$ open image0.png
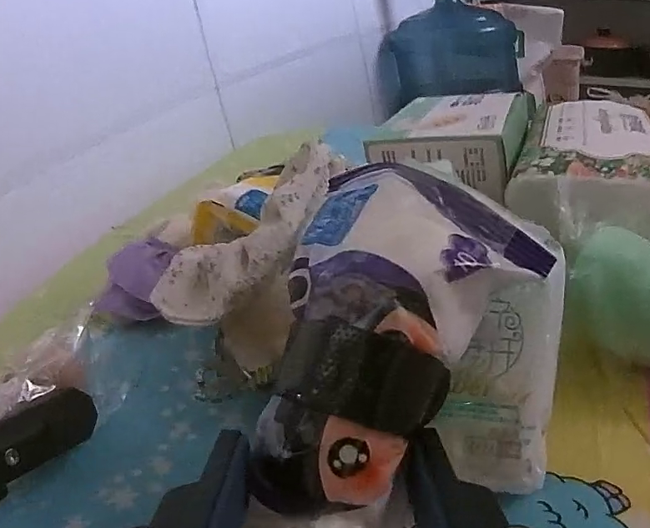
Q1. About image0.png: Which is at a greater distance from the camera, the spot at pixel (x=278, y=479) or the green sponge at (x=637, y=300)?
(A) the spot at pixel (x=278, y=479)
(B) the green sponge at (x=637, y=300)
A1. B

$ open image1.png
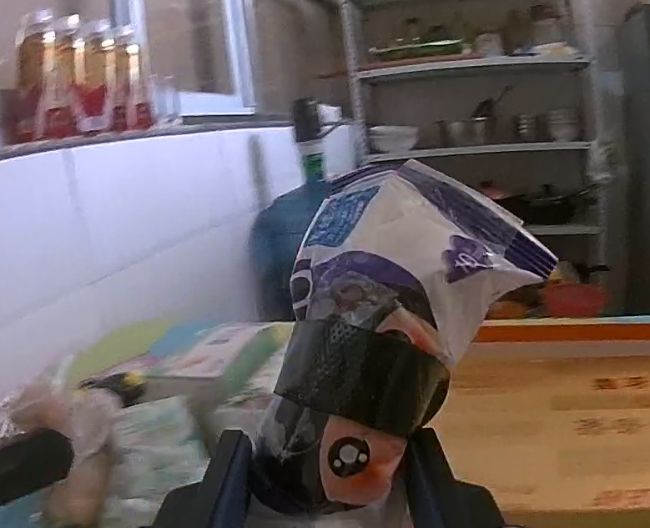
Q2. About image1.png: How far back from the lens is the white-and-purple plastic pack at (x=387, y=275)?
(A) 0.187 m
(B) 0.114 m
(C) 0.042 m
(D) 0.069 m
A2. B

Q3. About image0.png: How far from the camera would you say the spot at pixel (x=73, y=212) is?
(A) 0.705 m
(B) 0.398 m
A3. B

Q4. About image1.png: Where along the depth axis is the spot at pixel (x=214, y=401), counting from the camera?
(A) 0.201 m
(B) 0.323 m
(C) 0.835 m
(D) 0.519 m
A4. B

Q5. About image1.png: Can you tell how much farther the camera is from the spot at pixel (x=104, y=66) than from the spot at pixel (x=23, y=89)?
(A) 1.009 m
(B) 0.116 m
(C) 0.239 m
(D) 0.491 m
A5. B

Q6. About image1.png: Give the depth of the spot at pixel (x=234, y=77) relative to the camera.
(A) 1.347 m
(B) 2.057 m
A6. A

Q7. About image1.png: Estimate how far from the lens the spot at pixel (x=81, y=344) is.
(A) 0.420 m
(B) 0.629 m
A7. B

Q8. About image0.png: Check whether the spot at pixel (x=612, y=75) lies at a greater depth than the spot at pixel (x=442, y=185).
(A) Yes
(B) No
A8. A

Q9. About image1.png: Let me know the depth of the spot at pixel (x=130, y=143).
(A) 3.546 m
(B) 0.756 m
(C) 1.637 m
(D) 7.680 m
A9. B

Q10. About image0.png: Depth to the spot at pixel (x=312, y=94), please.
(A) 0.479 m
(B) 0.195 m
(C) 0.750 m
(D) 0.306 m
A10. C

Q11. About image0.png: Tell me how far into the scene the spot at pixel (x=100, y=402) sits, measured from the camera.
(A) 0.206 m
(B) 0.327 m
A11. A

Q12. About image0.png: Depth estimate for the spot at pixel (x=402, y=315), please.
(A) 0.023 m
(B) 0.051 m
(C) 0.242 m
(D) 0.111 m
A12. D

